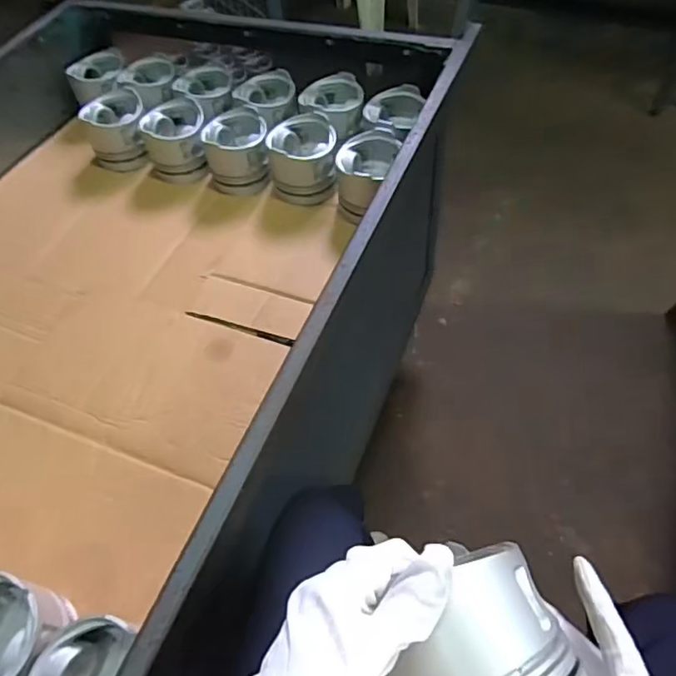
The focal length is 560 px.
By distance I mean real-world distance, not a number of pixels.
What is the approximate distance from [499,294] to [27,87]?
117.4 cm

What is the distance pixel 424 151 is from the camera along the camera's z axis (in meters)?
0.885

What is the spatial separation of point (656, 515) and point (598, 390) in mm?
395

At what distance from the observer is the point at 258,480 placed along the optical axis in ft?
1.568

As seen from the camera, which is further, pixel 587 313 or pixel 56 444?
pixel 587 313

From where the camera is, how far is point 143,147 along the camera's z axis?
0.928 metres

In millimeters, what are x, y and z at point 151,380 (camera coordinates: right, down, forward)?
(-229, 52, 689)

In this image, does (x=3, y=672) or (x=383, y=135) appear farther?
(x=383, y=135)

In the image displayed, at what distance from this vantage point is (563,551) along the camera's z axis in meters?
1.077

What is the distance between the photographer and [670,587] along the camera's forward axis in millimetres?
954

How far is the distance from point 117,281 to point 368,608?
0.656 meters

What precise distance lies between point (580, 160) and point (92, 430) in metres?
1.490

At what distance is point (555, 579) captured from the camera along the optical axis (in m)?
1.045

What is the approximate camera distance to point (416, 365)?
1.337 meters

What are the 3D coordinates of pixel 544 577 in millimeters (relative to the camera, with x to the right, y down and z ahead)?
(385, 445, 1045)

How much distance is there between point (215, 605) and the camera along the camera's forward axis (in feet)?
1.495

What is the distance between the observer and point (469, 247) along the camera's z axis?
1.542 metres

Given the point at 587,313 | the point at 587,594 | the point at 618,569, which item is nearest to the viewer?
the point at 587,594

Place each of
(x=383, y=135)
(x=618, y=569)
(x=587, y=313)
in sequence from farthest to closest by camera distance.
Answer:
(x=587, y=313), (x=618, y=569), (x=383, y=135)

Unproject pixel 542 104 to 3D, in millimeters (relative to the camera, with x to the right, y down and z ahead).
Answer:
(634, -725, 1744)

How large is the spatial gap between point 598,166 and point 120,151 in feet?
4.167

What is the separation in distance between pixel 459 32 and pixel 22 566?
89.4cm

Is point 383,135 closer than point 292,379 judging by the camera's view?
No
